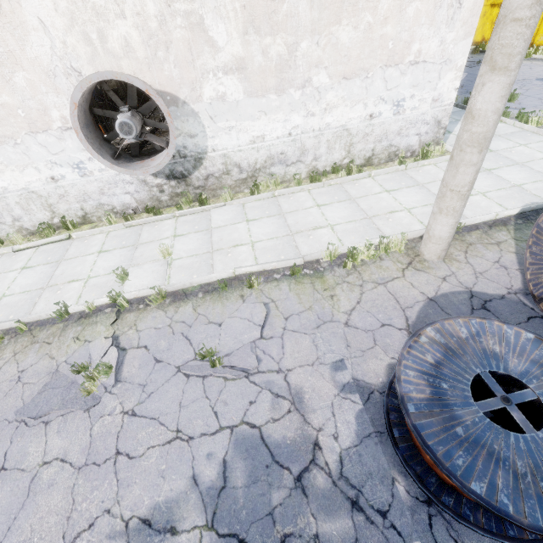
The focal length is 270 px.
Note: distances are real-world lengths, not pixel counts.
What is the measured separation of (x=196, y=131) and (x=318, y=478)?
782cm

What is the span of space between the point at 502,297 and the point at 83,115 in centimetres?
949

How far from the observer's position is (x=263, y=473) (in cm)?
331

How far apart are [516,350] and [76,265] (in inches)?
344

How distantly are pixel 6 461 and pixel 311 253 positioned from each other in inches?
232

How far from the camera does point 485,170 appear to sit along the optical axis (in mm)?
7766

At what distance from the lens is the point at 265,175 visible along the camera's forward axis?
27.6 feet

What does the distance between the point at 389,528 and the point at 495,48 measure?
5.62 m

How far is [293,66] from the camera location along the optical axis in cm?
669

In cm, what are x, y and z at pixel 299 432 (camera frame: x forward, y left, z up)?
(358, -37, -212)

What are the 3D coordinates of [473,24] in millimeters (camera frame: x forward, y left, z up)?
(6793, -5042, 6188)

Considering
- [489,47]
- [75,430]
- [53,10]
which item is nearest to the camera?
[489,47]

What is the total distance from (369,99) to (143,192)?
6.95 m

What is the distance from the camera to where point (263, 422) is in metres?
3.73

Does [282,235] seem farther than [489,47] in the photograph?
Yes

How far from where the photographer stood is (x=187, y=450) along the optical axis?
3590 mm

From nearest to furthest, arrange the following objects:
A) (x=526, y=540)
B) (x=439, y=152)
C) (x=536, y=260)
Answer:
(x=526, y=540), (x=536, y=260), (x=439, y=152)

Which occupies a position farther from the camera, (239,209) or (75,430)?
(239,209)

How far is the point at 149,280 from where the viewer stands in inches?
240

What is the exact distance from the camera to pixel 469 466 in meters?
2.44

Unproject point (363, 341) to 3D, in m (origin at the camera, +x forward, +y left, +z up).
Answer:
(4.41, -1.49, -1.14)

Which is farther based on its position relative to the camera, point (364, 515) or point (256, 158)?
point (256, 158)

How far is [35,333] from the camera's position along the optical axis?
5.41 metres
